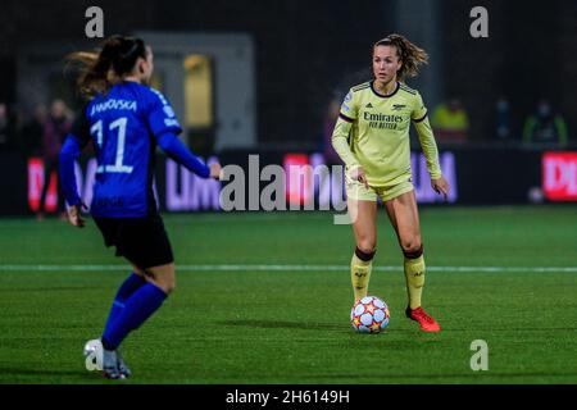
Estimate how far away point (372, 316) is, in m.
10.773
